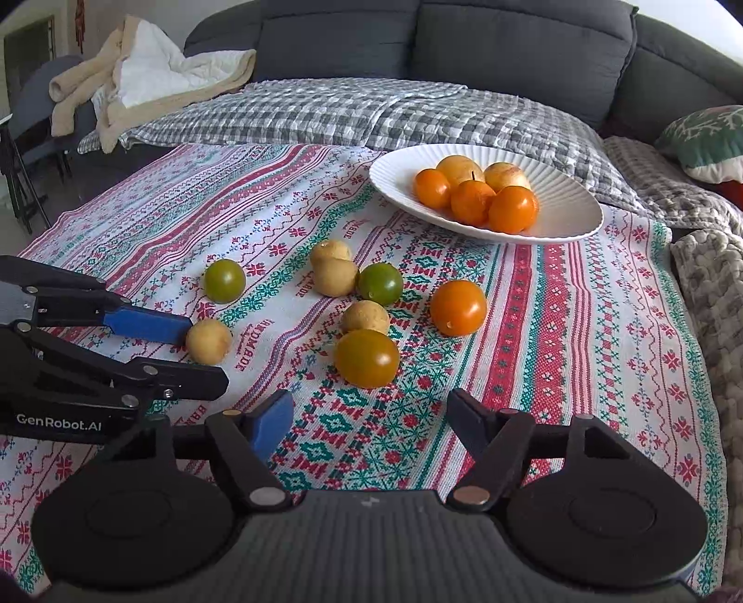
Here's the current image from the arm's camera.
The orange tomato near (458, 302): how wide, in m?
0.032
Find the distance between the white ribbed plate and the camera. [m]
0.257
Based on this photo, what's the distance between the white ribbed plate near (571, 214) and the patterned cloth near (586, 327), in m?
0.122
